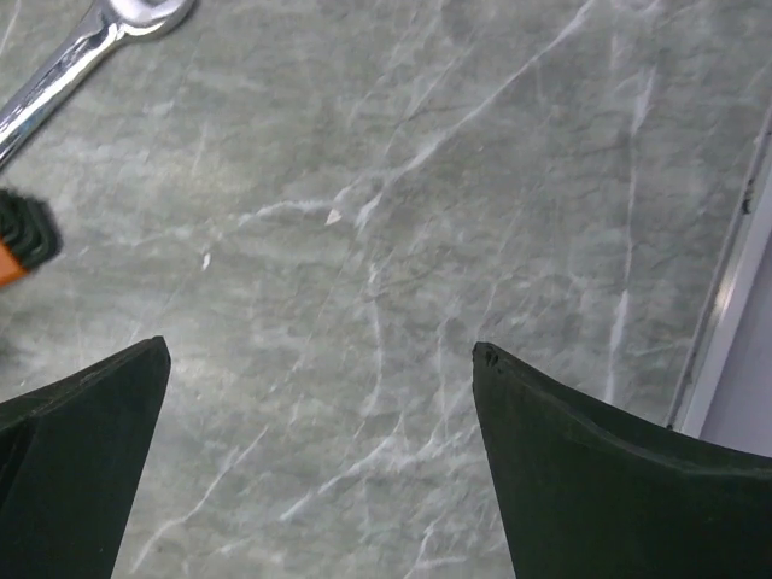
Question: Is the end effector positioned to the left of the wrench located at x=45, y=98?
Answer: No.

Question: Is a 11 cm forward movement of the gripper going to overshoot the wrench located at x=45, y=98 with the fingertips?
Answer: No.

